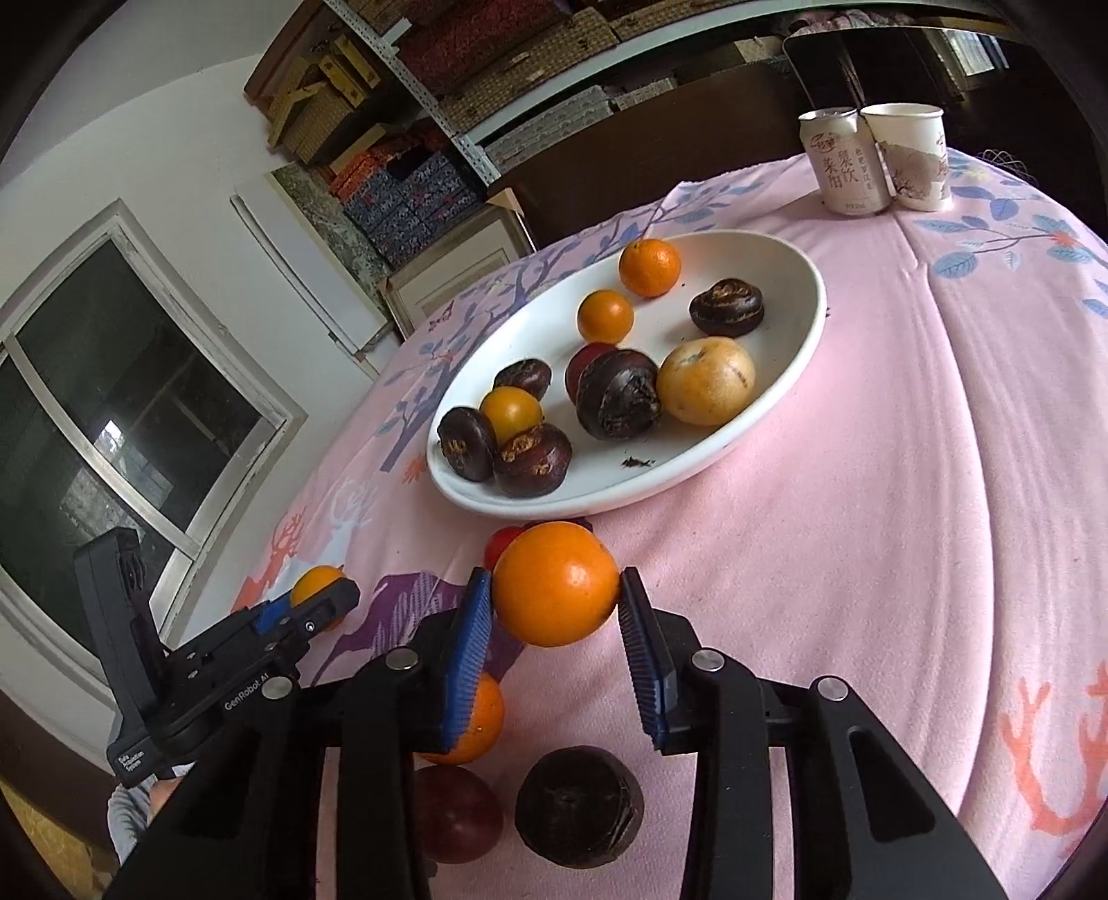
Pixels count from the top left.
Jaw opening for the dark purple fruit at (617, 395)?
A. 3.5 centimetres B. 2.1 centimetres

A. 3.5 centimetres

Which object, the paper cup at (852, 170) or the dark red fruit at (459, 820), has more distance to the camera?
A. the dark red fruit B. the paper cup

B. the paper cup

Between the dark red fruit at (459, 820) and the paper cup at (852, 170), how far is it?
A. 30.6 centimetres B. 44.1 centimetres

B. 44.1 centimetres

